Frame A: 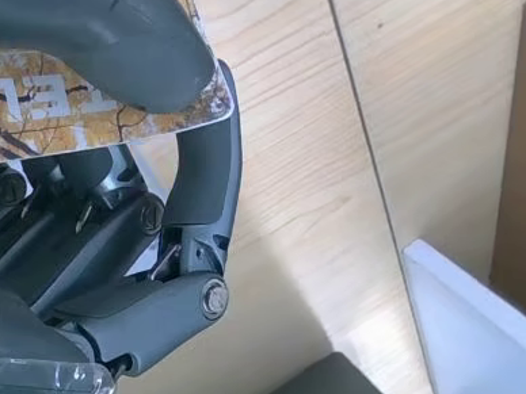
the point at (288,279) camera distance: 283 millimeters
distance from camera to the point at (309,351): 320 millimeters
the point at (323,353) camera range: 326 millimeters
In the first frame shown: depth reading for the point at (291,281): 286 millimeters
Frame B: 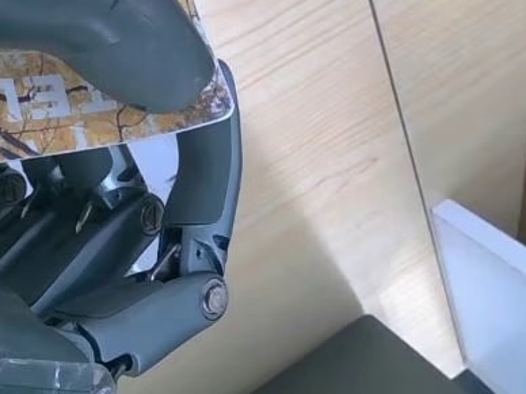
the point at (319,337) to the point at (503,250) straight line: 102 millimeters
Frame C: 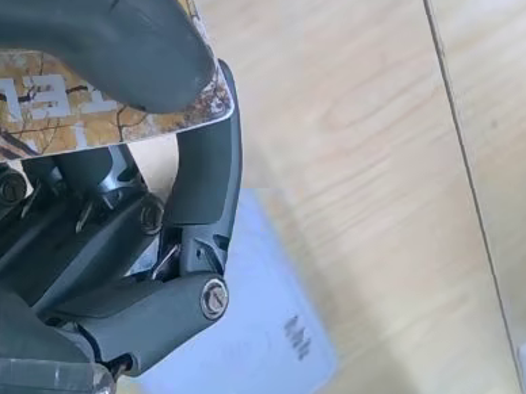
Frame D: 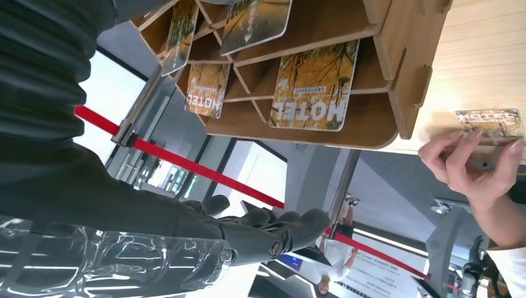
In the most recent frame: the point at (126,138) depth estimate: 1025 millimeters
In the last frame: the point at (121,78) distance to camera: 2088 millimeters
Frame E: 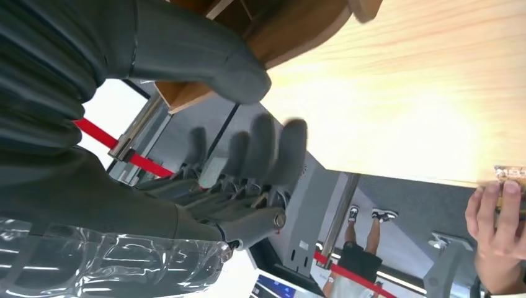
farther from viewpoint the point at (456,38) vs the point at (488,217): The point at (488,217)
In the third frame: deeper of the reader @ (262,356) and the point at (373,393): The point at (373,393)
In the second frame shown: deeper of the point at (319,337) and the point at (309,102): The point at (319,337)
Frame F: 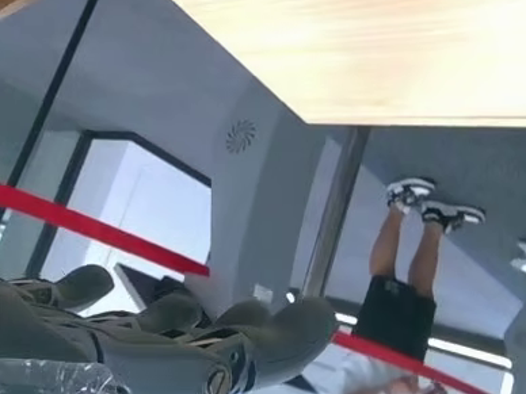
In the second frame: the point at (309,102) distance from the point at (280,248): 73 millimeters
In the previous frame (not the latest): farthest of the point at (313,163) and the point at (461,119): The point at (313,163)
